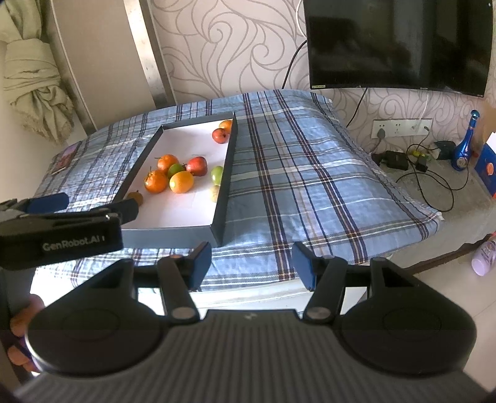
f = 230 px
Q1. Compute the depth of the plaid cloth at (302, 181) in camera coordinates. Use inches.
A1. approx. 12.9 inches

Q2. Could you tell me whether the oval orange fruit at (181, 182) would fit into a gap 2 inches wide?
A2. yes

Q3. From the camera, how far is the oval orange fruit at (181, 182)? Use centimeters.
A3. approx. 33.3 centimeters

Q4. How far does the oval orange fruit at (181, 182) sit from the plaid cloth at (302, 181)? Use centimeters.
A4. approx. 17.7 centimeters

